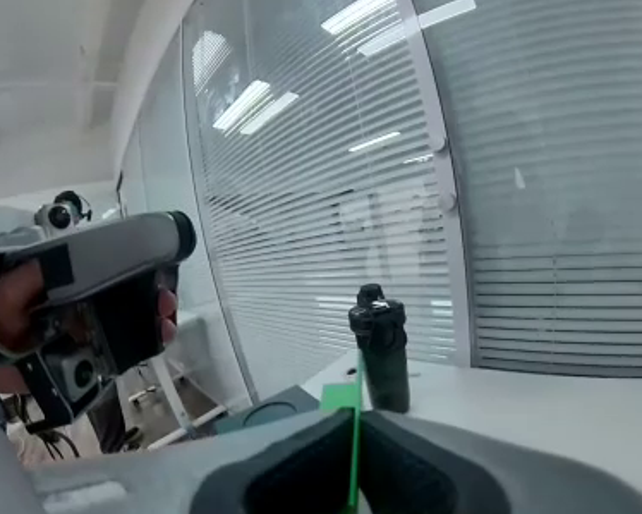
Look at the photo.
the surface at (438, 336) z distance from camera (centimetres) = 52
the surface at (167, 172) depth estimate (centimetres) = 150
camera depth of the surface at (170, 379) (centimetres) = 154
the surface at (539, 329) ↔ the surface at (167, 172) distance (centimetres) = 189
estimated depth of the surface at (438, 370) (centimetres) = 48
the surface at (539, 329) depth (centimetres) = 37
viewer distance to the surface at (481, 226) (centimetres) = 43
